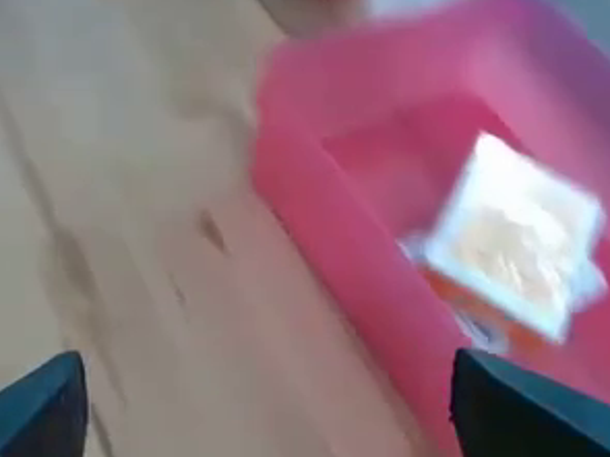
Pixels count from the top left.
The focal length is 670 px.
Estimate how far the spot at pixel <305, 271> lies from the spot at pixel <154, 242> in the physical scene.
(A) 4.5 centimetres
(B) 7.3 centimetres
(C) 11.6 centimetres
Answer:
B
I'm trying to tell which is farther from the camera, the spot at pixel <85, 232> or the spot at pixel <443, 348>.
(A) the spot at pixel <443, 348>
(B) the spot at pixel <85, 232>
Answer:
B
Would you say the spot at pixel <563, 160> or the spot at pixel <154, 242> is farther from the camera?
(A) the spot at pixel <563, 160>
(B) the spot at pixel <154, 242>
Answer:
A
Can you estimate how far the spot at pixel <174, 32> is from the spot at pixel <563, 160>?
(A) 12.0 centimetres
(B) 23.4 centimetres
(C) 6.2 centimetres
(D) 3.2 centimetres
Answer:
B
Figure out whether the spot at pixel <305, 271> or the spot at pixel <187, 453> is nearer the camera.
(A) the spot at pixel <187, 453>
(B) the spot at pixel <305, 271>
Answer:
A
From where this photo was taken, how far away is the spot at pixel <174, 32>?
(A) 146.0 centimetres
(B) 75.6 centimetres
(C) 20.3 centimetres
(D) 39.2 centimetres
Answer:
D
